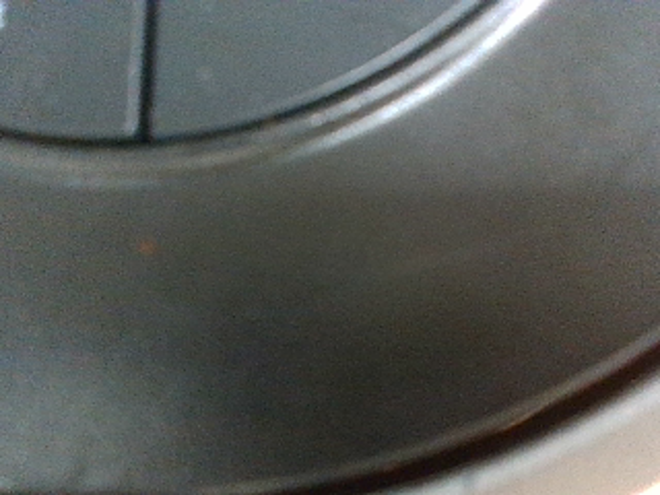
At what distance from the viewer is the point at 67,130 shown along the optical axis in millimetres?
41

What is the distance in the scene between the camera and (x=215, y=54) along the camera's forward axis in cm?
4.1

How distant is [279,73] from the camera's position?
0.040 meters

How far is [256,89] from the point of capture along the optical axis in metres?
0.040

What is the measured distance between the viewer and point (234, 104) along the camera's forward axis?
0.040m

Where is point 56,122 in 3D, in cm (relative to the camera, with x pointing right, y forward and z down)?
(-1.9, 4.2, -0.8)

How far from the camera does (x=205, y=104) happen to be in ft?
0.134

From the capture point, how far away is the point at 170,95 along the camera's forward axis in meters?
0.041

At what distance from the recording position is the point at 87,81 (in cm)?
4.2

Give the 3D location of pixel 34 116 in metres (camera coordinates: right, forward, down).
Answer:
(-0.020, 0.042, -0.009)

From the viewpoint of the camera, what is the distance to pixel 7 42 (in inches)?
1.68

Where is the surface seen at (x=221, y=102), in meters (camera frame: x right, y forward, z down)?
(-0.008, 0.041, -0.009)
